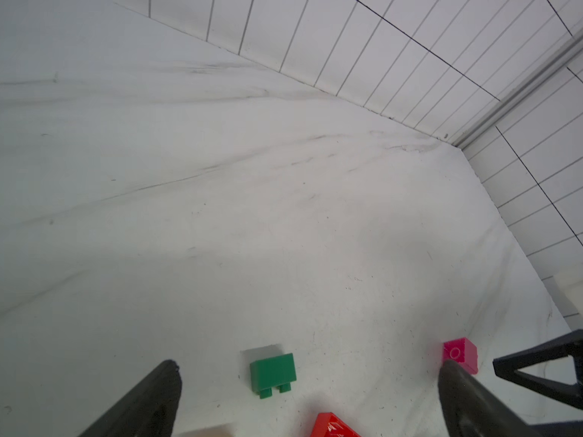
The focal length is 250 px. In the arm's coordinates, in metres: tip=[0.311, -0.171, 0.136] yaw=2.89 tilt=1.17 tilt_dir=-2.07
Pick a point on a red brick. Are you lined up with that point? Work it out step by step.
Red brick: at (340, 433)
Going straight down, the gripper lands at: (221, 397)
Gap right in the image ≈ 0.086 m
Gap up in the image ≈ -0.019 m
Image right, in the arm's axes = (cos(yaw), sin(yaw)) = (cos(2.89), sin(2.89)) = (-0.969, 0.249)
Image up, in the arm's axes = (-sin(yaw), cos(yaw)) = (-0.249, -0.969)
Move = gap right × image right + gap up × image up = 0.086 × (-0.969, 0.249) + (-0.019) × (-0.249, -0.969) = (-0.079, 0.040) m
New position = tip + move = (0.311, -0.171) + (-0.079, 0.040) = (0.232, -0.131) m
Length of the move = √((-0.079)² + 0.040²) = 0.089 m
Lined up (within 0.02 m)? 0.089 ≥ 0.02, so no
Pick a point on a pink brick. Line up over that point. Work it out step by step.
Pink brick: at (460, 351)
Going straight down, the gripper lands at: (221, 397)
Gap right in the image ≈ 0.258 m
Gap up in the image ≈ 0.050 m
Image right, in the arm's axes = (cos(yaw), sin(yaw)) = (cos(2.89), sin(2.89)) = (-0.969, 0.249)
Image up, in the arm's axes = (-sin(yaw), cos(yaw)) = (-0.249, -0.969)
Move = gap right × image right + gap up × image up = 0.258 × (-0.969, 0.249) + 0.050 × (-0.249, -0.969) = (-0.262, 0.016) m
New position = tip + move = (0.311, -0.171) + (-0.262, 0.016) = (0.049, -0.155) m
Length of the move = √((-0.262)² + 0.016²) = 0.262 m
Lined up before moving (within 0.02 m)? 0.262 ≥ 0.02, so no
